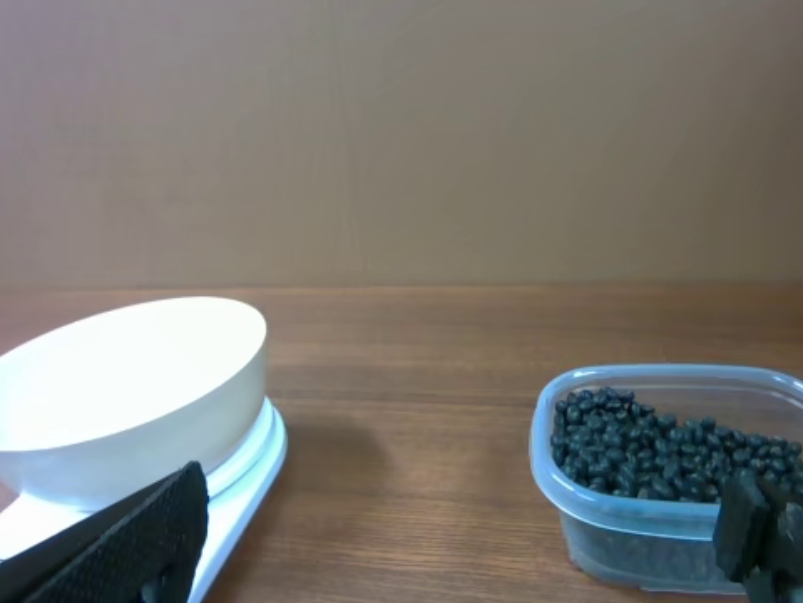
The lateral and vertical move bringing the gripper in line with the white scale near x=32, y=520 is 26.1cm to the left and 17.9cm down.
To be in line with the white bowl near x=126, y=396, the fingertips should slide 24.8cm to the left.
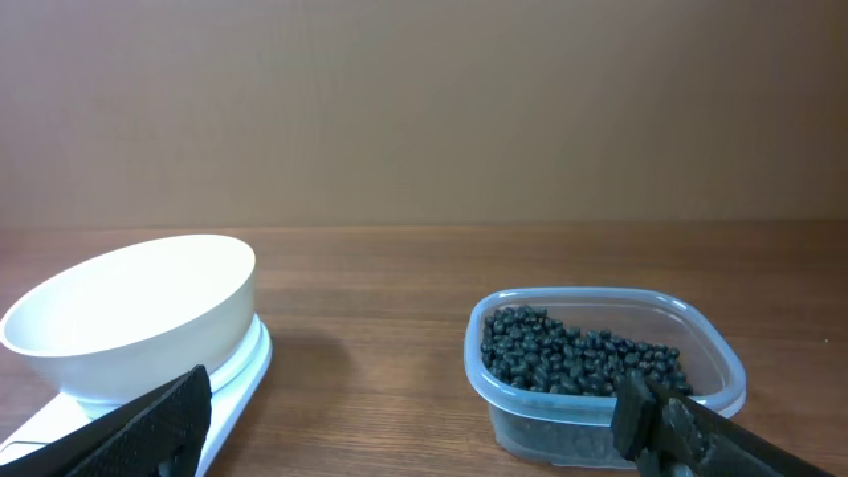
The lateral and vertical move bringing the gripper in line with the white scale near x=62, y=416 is 26.5cm to the left and 18.0cm down.
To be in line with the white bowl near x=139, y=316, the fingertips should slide 25.2cm to the left.
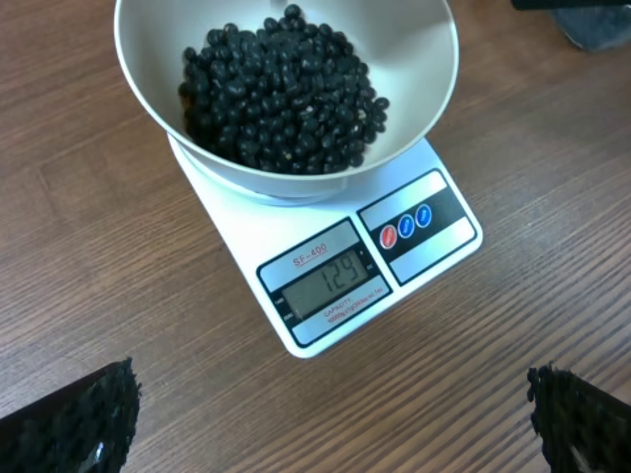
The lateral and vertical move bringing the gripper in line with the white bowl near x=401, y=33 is 3.4cm to the right and 7.0cm up.
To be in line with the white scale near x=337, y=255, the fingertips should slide 0.5cm to the left.
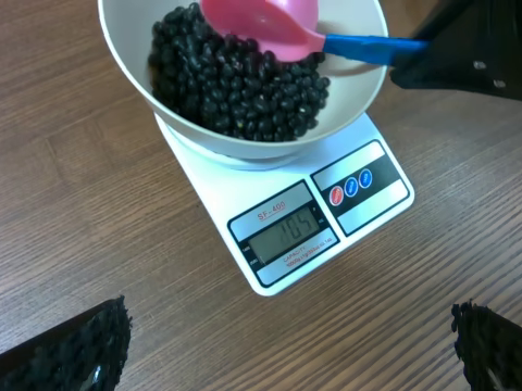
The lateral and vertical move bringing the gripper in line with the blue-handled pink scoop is 1.4cm to the left and 7.3cm up.
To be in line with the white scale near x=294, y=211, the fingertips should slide 0.5cm to the left.
